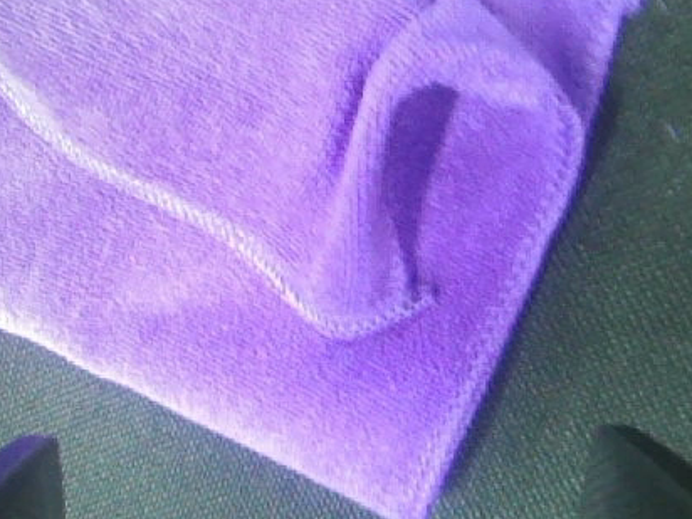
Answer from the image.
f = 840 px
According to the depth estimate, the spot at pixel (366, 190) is 19.5 cm from the camera.
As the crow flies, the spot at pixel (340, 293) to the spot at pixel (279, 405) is 3.6 cm.
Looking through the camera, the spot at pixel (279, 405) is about 21.4 cm away.
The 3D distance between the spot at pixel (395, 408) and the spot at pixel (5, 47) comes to 13.4 cm.
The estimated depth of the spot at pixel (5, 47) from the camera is 21.3 cm.
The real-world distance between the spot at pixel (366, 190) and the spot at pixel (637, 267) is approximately 6.3 cm.
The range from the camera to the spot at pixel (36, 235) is 22.4 cm.
